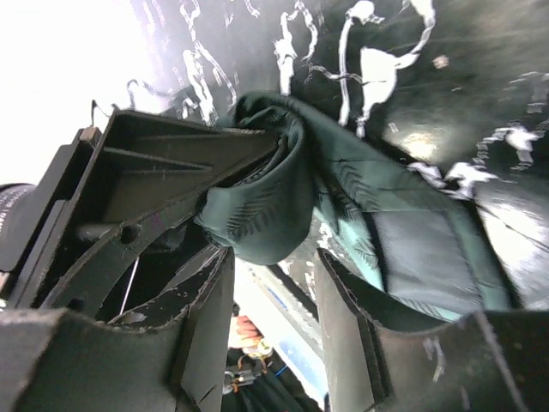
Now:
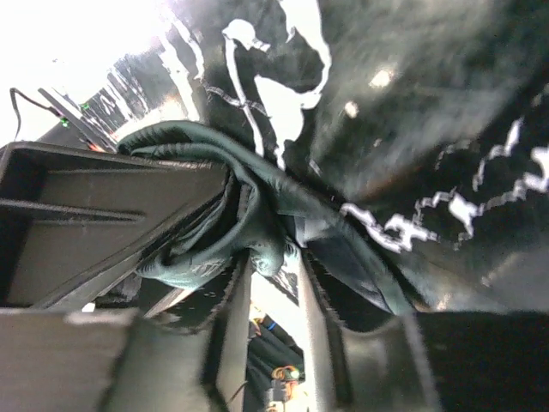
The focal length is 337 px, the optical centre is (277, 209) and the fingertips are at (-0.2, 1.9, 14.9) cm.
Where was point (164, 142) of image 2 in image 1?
[253, 112]
